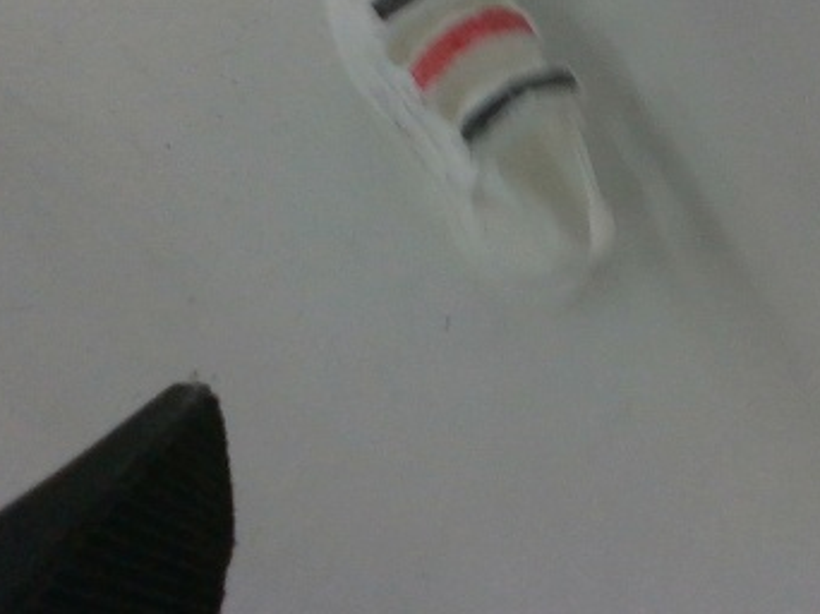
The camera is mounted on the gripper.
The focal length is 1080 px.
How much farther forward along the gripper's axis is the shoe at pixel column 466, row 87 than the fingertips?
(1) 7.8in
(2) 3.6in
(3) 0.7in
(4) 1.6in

1

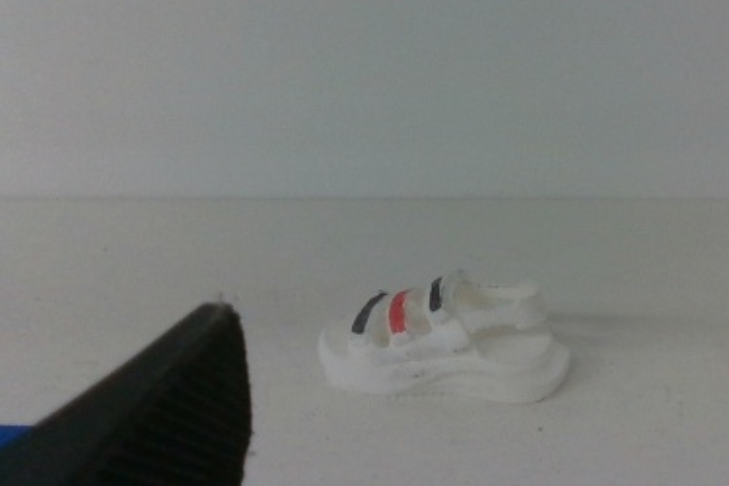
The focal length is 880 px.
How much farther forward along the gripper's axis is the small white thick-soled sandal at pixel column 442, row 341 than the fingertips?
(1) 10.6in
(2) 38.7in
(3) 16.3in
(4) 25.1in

1

